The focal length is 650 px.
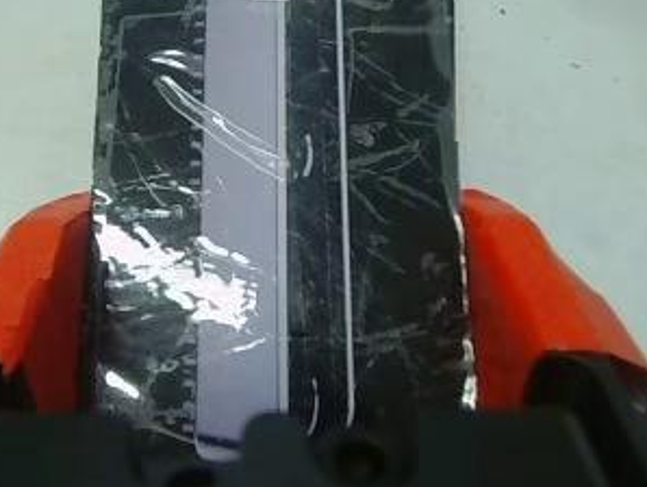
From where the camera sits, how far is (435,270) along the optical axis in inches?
4.42

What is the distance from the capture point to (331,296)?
0.109 meters

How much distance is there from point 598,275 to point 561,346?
0.346 feet

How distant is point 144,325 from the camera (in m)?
0.105

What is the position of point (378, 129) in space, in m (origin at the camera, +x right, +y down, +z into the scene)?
(0.010, -0.020, 0.119)

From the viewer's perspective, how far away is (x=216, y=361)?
10.4 cm

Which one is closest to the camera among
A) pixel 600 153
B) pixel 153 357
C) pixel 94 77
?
pixel 153 357

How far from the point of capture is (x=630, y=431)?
7.6 centimetres

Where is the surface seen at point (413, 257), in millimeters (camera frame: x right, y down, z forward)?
(15, 2, 113)

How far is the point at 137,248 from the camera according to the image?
10.9 cm

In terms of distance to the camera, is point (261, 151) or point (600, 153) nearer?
point (261, 151)

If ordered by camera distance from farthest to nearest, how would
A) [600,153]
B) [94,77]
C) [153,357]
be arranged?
[600,153], [94,77], [153,357]

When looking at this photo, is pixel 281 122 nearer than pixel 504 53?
Yes

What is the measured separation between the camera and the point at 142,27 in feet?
0.402

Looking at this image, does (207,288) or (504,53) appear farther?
(504,53)

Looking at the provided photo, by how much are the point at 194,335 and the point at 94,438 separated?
0.049 metres

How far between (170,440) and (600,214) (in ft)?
0.484

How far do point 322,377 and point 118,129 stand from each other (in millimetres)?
57

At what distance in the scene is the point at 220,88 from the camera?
0.393ft

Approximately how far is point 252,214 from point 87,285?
0.030 m

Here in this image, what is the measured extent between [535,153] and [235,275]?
0.411 feet

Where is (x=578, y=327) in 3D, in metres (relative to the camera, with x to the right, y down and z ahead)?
(0.034, 0.011, 0.090)

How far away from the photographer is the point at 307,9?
0.414 ft
